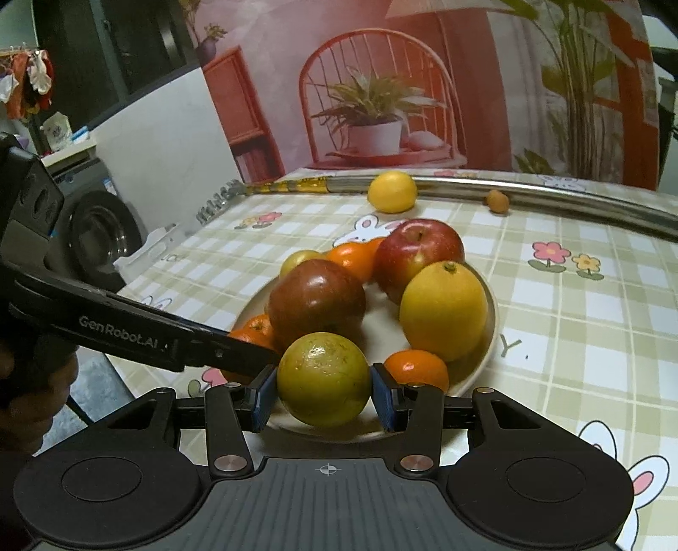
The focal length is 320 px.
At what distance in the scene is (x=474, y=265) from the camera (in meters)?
0.269

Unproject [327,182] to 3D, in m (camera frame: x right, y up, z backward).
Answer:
(0.002, 0.192, -0.510)

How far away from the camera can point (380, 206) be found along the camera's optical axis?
15.08 inches

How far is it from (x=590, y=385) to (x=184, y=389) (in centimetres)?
30.6

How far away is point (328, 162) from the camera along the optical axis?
0.840 m

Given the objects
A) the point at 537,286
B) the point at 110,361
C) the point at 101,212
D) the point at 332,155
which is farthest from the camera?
the point at 101,212

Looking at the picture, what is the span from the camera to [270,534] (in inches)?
1.55

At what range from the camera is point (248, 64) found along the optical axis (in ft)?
2.346

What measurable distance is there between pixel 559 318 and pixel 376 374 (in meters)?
0.170

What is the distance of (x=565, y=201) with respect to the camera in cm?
28.1

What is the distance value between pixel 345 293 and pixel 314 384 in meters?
0.097

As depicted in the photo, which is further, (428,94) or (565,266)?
(428,94)

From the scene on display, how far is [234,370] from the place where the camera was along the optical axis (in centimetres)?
15.6

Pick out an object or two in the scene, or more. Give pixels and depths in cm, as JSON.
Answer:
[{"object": "green-yellow fruit", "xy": [324, 377], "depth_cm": 11.9}]

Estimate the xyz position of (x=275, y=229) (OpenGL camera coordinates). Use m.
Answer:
(-0.074, 0.100, -0.455)

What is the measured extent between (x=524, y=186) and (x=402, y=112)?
45.2 cm

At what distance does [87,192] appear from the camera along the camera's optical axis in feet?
3.591

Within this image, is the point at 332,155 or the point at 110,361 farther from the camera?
the point at 332,155
